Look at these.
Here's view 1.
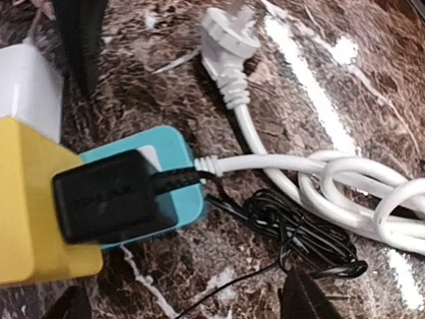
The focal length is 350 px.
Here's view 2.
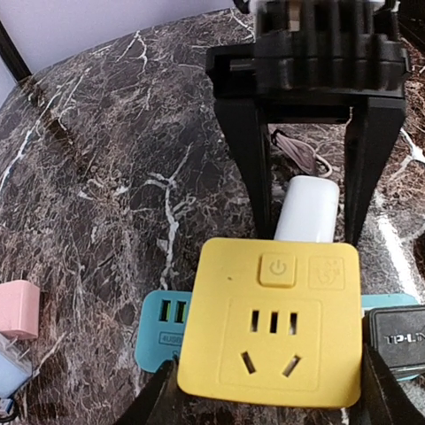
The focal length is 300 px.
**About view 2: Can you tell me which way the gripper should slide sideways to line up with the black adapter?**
Right

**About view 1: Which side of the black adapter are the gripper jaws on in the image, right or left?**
Right

